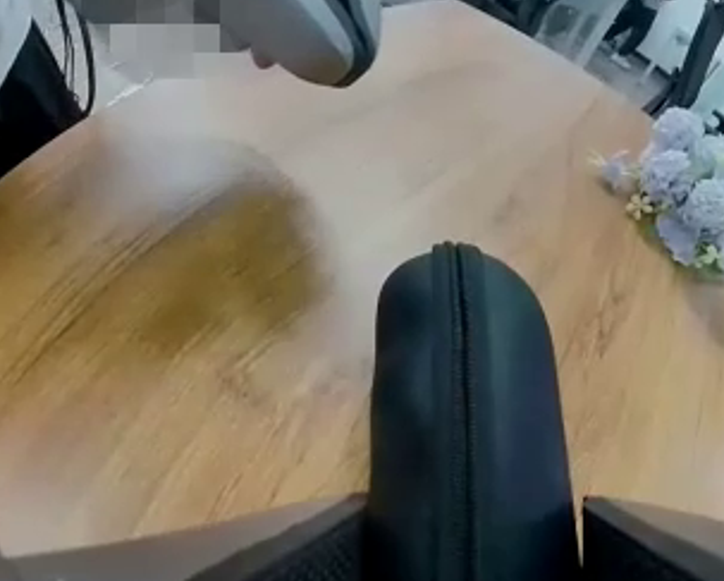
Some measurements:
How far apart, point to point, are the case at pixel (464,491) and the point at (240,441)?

Approx. 0.091 m.

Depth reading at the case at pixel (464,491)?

Approx. 0.086 m.

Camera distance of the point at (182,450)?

Approx. 0.135 m.

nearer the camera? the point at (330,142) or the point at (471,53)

The point at (330,142).

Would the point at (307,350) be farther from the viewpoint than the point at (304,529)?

Yes.

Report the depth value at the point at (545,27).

Approx. 1.820 m.

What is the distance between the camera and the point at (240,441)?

Approx. 0.138 m.

